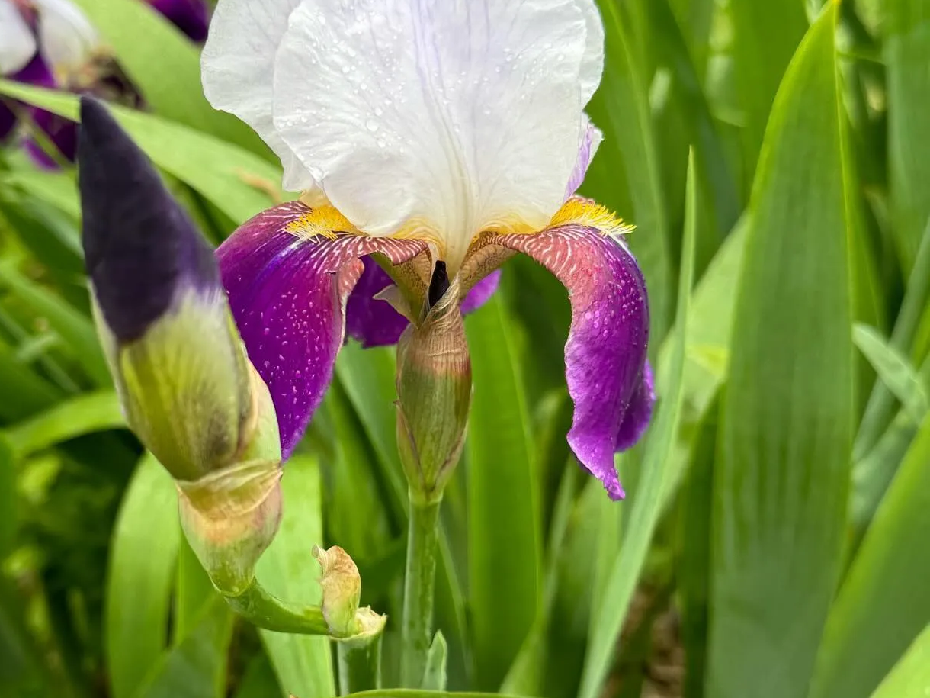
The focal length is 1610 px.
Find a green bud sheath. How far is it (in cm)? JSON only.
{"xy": [432, 397], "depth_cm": 28.2}
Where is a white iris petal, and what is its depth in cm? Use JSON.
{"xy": [440, 88], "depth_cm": 27.4}
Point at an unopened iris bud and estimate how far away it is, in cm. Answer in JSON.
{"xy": [177, 352], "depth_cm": 23.7}
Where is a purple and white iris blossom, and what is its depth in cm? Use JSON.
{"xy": [421, 154], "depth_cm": 27.6}
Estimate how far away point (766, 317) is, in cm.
37.9
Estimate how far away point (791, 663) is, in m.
0.406
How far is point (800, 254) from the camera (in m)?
0.372
